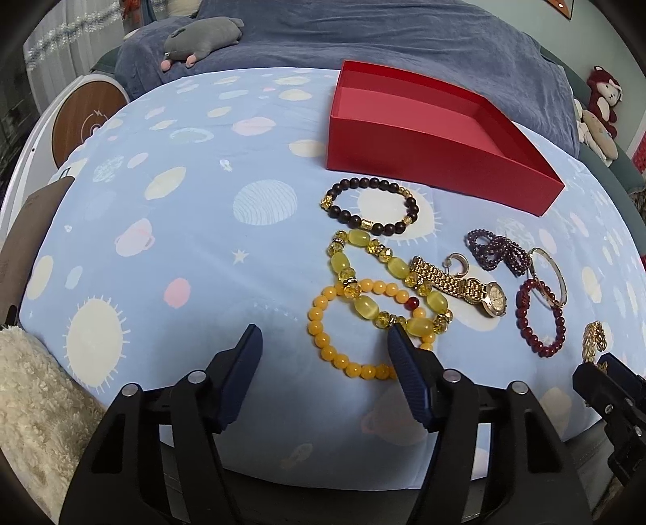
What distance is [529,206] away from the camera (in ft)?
0.605

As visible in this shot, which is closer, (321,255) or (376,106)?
(321,255)

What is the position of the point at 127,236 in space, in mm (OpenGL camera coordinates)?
(-151, 20, -146)

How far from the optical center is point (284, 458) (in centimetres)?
8.7

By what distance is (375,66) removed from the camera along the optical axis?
27.8cm

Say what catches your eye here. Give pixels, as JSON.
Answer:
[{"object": "orange bead bracelet", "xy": [343, 327]}]

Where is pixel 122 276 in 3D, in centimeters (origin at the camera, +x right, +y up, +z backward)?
(-13.7, -0.9, -12.9)

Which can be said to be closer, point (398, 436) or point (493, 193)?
point (398, 436)

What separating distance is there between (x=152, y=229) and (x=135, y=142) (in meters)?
0.193

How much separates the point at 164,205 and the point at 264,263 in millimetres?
105

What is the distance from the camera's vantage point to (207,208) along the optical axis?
16.4cm

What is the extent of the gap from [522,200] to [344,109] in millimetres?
227

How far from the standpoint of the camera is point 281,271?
0.460 feet

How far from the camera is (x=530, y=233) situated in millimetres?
175

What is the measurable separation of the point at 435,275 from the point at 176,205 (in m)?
0.190

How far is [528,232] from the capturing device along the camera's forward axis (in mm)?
176

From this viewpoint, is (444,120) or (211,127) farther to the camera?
(444,120)

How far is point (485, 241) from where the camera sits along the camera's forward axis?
0.541 ft
